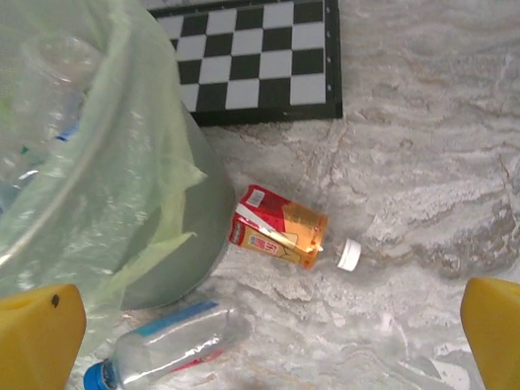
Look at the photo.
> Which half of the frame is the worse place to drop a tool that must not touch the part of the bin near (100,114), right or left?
left
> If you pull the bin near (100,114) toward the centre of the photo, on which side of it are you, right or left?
right
